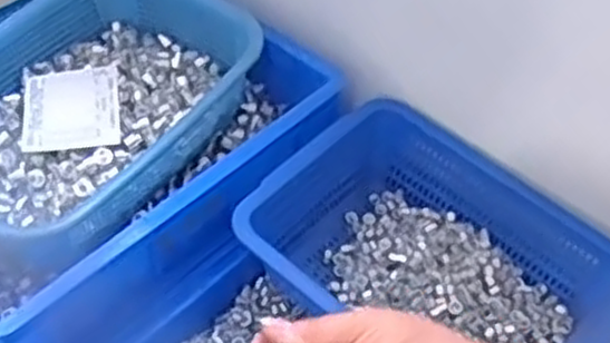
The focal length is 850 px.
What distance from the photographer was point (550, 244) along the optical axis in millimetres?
780

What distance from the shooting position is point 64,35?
35.50 inches

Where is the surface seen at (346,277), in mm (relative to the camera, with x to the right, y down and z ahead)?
(39, 100, 801)

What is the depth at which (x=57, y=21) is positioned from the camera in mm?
894

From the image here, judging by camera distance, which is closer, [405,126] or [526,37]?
[526,37]

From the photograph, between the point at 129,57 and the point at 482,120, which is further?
the point at 129,57

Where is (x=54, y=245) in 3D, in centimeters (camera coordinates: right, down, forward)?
(-22.0, 6.5, 74.4)

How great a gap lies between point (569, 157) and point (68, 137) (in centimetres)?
45.9

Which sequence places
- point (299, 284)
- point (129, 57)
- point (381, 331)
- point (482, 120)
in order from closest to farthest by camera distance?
point (381, 331) → point (299, 284) → point (482, 120) → point (129, 57)

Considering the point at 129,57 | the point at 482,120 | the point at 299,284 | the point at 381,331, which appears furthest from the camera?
the point at 129,57

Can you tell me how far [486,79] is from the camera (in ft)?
2.561

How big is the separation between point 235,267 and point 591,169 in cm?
34.1

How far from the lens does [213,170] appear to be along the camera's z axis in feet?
2.565

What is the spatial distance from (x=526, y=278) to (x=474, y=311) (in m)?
0.070

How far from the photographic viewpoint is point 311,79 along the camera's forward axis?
2.769 feet

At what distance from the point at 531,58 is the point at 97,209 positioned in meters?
0.398

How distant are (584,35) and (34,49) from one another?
0.543m

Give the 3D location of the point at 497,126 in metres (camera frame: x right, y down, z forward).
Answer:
(0.182, -0.043, 0.798)

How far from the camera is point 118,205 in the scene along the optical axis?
747 mm

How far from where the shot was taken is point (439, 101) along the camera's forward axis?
32.74 inches

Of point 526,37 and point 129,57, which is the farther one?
point 129,57

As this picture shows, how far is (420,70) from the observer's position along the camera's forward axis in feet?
2.727

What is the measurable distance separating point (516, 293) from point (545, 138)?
147mm
